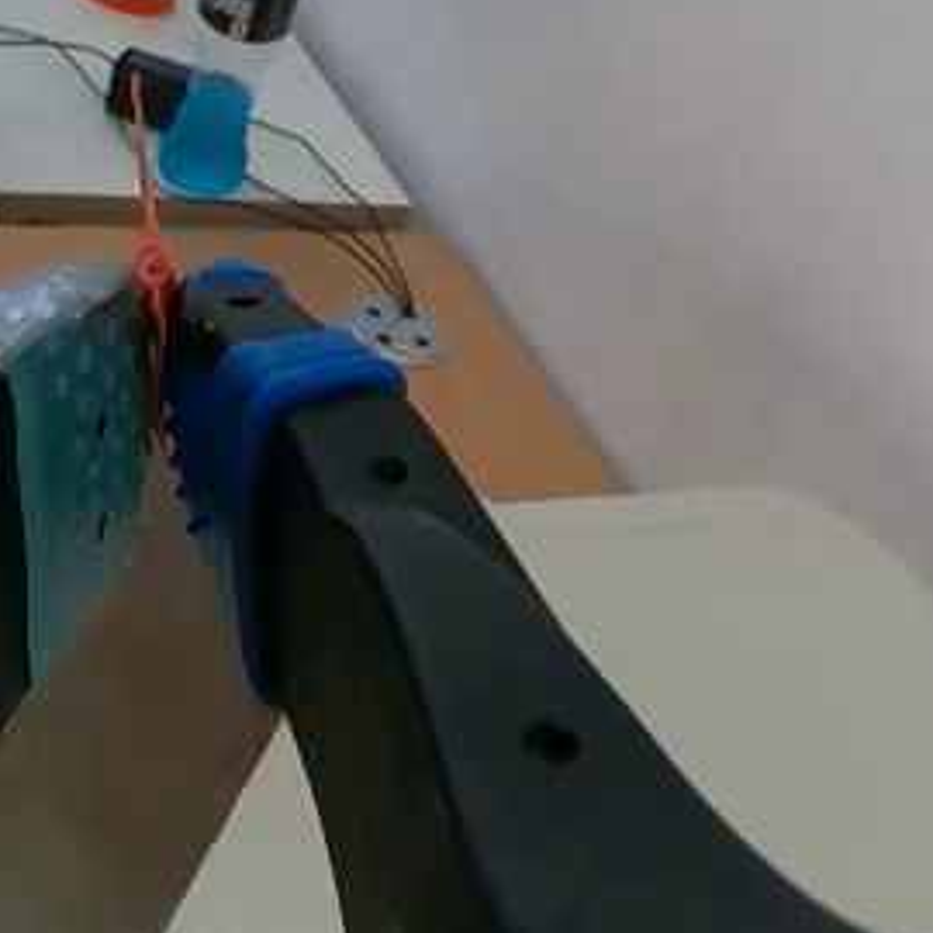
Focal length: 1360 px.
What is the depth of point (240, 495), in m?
0.104
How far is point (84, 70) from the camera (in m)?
1.112
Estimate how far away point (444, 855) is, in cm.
6.3
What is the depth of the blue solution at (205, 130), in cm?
102.3
